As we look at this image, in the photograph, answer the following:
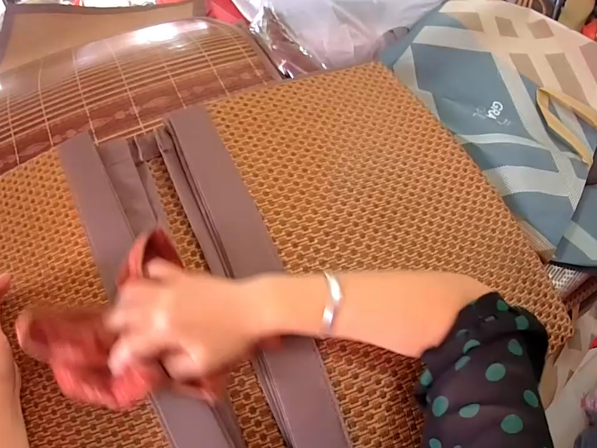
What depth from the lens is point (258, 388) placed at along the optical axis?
0.34 m

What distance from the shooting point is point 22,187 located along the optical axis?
39.6 cm

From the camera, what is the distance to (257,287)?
33.6cm

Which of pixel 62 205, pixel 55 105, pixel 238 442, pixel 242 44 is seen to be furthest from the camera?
pixel 242 44

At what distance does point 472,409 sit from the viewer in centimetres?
23.0

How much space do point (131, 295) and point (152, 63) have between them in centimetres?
41.9

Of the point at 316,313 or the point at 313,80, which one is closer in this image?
the point at 316,313

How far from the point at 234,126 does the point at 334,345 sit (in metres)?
0.29

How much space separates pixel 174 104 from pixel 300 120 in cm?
19.4

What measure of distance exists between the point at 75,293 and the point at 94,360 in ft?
0.33

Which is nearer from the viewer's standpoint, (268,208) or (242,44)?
(268,208)

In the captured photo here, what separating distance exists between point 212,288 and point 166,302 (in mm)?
43

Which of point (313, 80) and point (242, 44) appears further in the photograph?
point (242, 44)

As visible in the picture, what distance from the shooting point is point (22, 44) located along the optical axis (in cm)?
61.4

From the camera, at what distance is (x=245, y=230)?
401 millimetres

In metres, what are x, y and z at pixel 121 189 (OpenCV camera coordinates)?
(-0.207, -0.043, 0.417)

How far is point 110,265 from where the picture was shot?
0.37 metres

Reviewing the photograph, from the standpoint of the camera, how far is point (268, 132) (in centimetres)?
48.2

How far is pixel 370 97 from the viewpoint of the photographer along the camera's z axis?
0.54 meters

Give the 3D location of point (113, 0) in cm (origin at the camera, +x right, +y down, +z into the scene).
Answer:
(-65.6, -91.0, 119.7)

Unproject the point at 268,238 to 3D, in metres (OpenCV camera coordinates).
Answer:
(-0.031, 0.015, 0.397)

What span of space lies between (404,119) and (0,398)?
1.956 ft

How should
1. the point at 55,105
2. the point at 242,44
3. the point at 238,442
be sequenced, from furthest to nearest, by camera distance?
the point at 242,44, the point at 55,105, the point at 238,442
